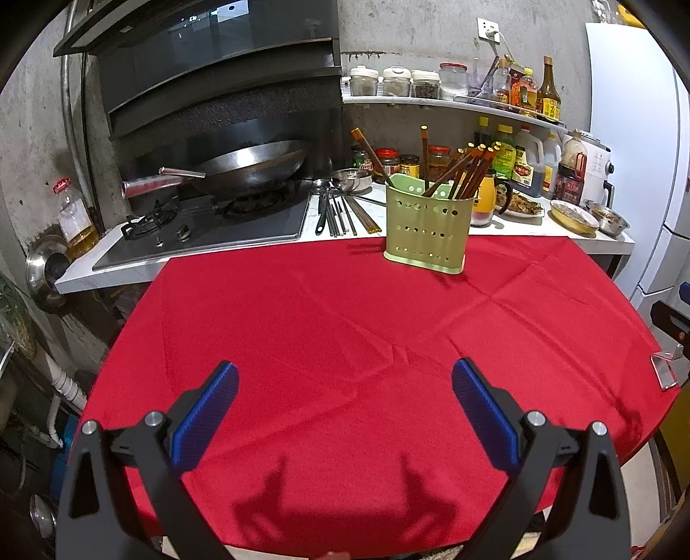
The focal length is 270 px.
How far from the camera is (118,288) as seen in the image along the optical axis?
2.456 feet

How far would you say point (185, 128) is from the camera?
68.0 centimetres

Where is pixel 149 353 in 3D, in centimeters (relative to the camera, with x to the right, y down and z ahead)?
(-29.3, 9.4, 31.4)

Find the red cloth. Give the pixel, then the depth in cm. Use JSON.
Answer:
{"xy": [345, 323], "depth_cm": 34.8}

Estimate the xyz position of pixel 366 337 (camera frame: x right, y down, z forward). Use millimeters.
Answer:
(28, 59, 328)

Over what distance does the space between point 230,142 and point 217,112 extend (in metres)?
0.13

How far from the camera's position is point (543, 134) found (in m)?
0.65

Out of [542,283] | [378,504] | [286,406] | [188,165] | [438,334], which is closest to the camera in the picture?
[378,504]

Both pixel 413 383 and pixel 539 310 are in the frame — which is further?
pixel 539 310

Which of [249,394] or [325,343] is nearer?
[249,394]

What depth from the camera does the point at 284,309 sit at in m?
0.38

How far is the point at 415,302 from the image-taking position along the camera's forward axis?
14.64 inches

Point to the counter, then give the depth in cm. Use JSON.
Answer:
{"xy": [259, 246], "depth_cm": 52.0}

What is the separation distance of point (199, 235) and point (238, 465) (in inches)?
21.89

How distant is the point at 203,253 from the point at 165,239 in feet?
0.69

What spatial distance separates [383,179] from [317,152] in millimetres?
235

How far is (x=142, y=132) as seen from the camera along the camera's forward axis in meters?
0.65

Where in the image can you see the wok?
(246, 166)

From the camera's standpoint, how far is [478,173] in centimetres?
28.0

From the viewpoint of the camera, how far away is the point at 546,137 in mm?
648
